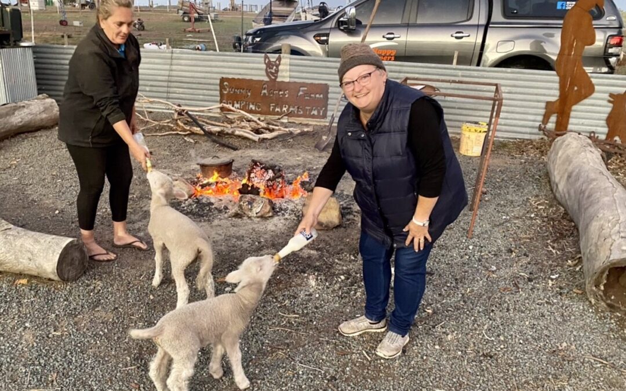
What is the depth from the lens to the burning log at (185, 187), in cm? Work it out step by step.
Opposite edges: (176, 179), (192, 196)
Physical span across the line of sight ≈ 25.2 cm
Span in the image = sqrt((192 - 176)^2 + (196 - 179)^2) = 23 px
Focal length ≈ 450 px
Distance from the camera = focal length * physical span / span in the image = 450 * 25.2 / 23 = 493.0 cm
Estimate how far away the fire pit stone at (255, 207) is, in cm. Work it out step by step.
Opposite edges: (237, 203), (273, 209)
Physical span across the line of sight ≈ 38.7 cm
Span in the image = sqrt((273 - 237)^2 + (209 - 203)^2) = 36 px
Distance from the camera = focal length * physical span / span in the image = 450 * 38.7 / 36 = 483.8 cm
